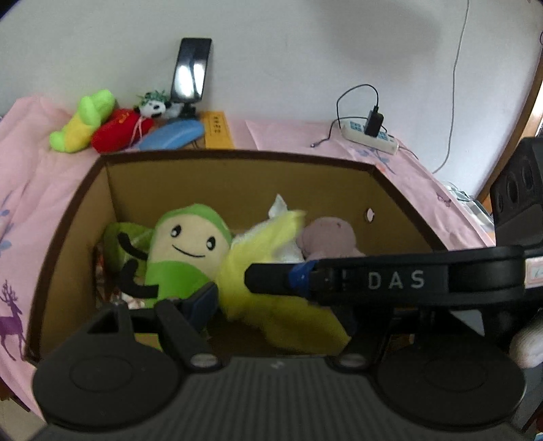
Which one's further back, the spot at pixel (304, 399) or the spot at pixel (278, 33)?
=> spot at pixel (278, 33)
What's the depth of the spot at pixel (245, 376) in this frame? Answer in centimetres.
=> 5.4
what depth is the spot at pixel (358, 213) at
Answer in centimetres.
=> 33.0
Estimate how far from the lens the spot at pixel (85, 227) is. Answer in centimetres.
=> 16.6
